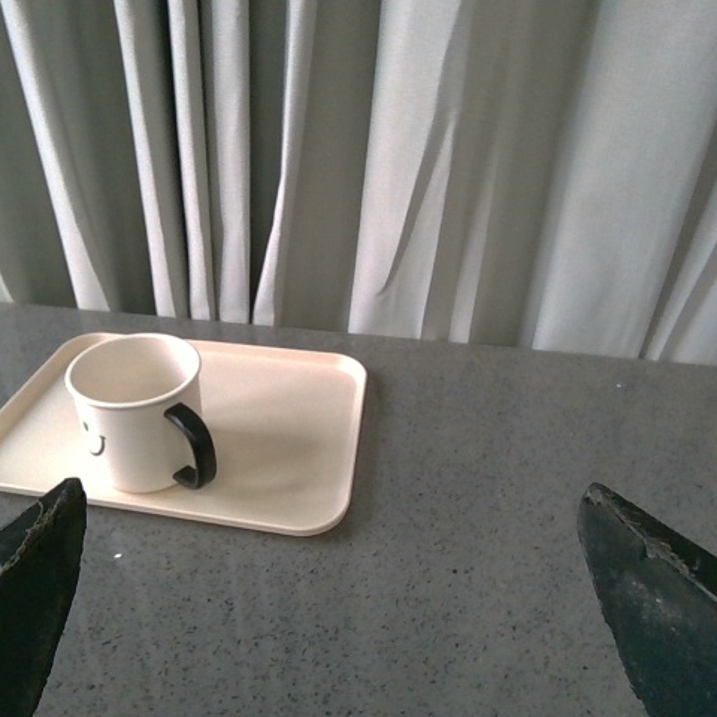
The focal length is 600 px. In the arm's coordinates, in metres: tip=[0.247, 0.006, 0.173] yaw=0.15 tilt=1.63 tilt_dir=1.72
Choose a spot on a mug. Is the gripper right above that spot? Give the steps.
Mug: pixel (132, 384)
Spot straight below the gripper: below the image
Error right in the image ≈ -0.133 m
Error up in the image ≈ 0.332 m
Image right, in the arm's axes = (cos(yaw), sin(yaw)) = (cos(0.15), sin(0.15)) = (0.989, 0.149)
Image up, in the arm's axes = (-sin(yaw), cos(yaw)) = (-0.149, 0.989)
Move = error right * image right + error up * image up = -0.133 * (0.989, 0.149) + 0.332 * (-0.149, 0.989) = (-0.181, 0.309) m
Target = tip + move = (0.247, 0.006) + (-0.181, 0.309) = (0.066, 0.315) m
Length of the move = sqrt((-0.181)^2 + 0.309^2) = 0.358 m
Lined up (within 0.02 m)? 0.358 >= 0.02, so no
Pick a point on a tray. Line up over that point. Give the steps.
Tray: pixel (281, 407)
Spot straight below the gripper: below the image
Error right in the image ≈ -0.017 m
Error up in the image ≈ 0.375 m
Image right, in the arm's axes = (cos(yaw), sin(yaw)) = (cos(0.15), sin(0.15)) = (0.989, 0.149)
Image up, in the arm's axes = (-sin(yaw), cos(yaw)) = (-0.149, 0.989)
Move = error right * image right + error up * image up = -0.017 * (0.989, 0.149) + 0.375 * (-0.149, 0.989) = (-0.073, 0.368) m
Target = tip + move = (0.247, 0.006) + (-0.073, 0.368) = (0.174, 0.374) m
Length of the move = sqrt((-0.073)^2 + 0.368^2) = 0.375 m
Lined up already (within 0.02 m)? 0.375 >= 0.02, so no
